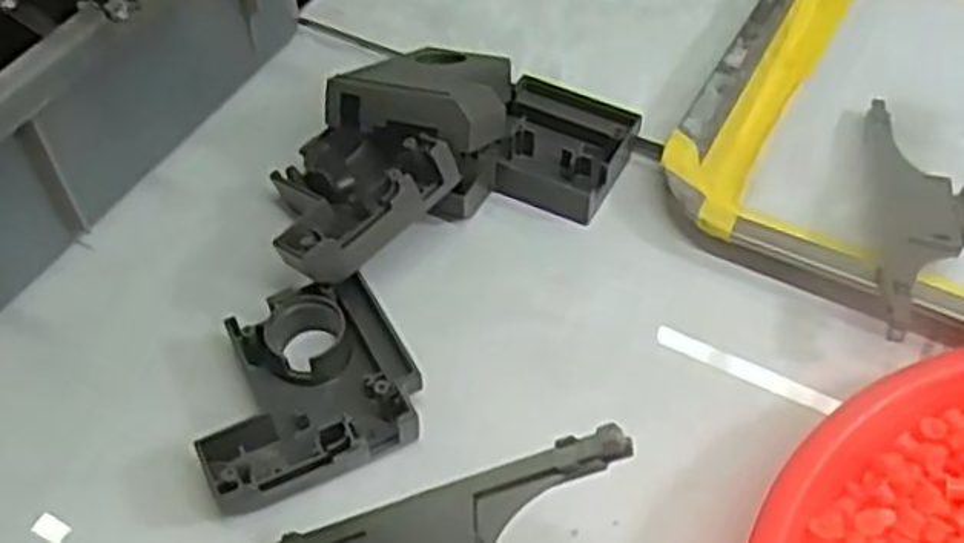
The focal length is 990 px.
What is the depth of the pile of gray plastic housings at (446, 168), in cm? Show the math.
Edge pixels: (279, 197), (635, 112)
True size ≈ 15.8 cm
Apparent size = √((635 - 279)² + (197 - 112)²) = 366 px
Depth = focal length × true size / apparent size = 990 × 15.8 / 366 = 42.7 cm
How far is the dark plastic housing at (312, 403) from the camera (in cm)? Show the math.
Edge pixels: (194, 446), (412, 356)
True size ≈ 8.8 cm
Apparent size = √((412 - 194)² + (446 - 356)²) = 236 px
Depth = focal length × true size / apparent size = 990 × 8.8 / 236 = 36.9 cm
